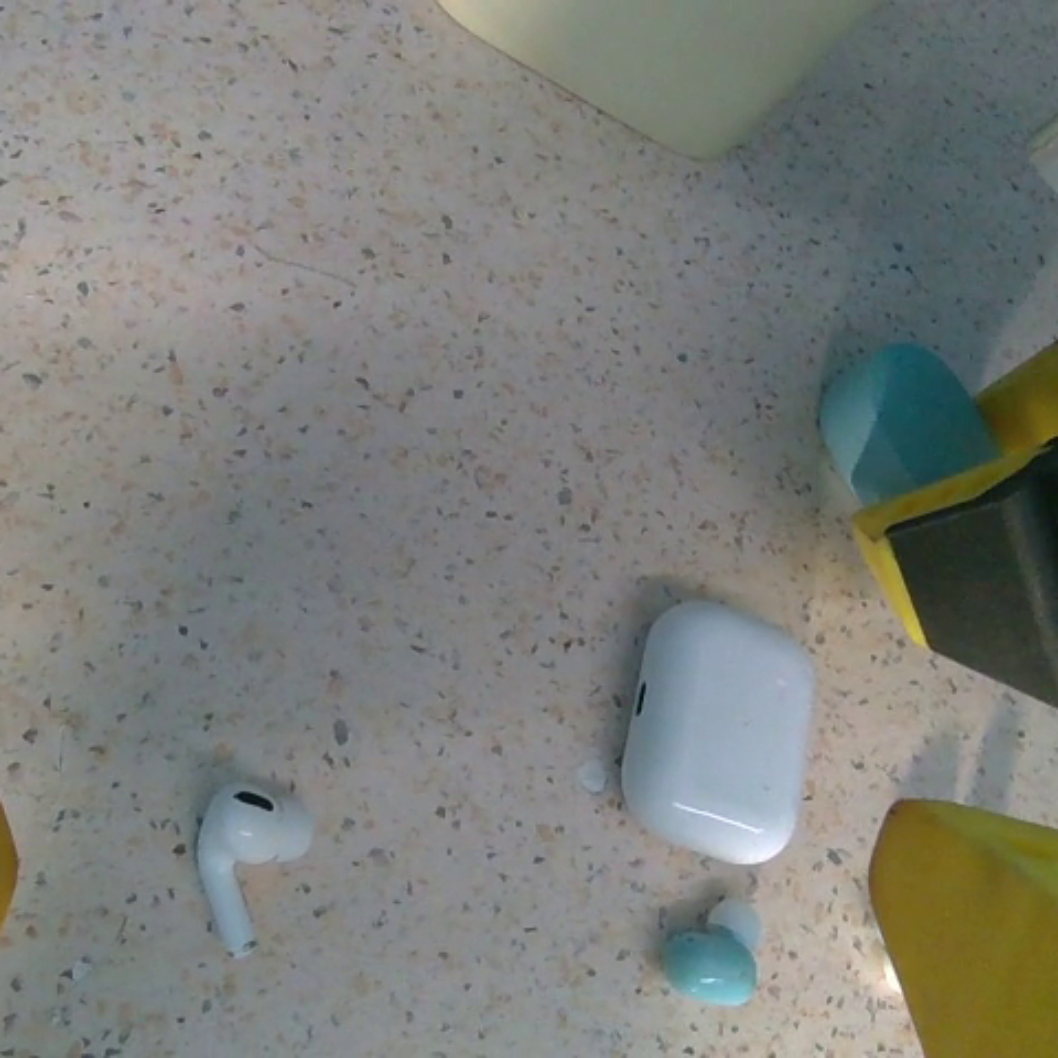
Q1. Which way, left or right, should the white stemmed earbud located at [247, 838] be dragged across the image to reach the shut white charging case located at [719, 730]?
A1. right

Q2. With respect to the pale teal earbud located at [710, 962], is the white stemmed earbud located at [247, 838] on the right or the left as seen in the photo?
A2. left

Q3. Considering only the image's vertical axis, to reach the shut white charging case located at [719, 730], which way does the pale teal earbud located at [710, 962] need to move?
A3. up

